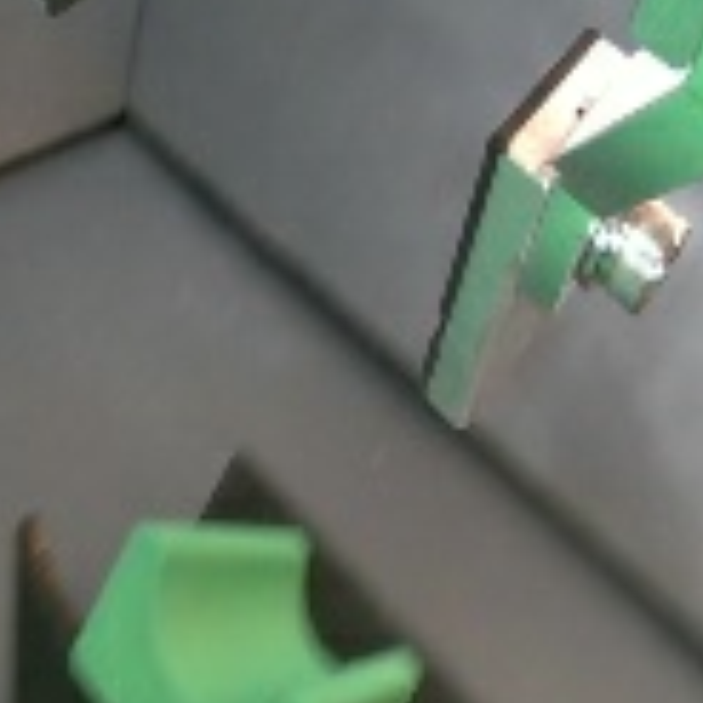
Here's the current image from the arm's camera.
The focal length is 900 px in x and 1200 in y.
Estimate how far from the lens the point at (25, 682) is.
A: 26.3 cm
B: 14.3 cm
A
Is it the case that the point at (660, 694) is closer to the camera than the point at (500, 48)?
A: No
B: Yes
B
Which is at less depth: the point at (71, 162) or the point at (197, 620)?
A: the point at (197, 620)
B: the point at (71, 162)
A
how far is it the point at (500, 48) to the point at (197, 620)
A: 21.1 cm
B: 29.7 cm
B
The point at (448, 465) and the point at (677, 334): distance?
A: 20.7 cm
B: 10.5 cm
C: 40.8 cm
B
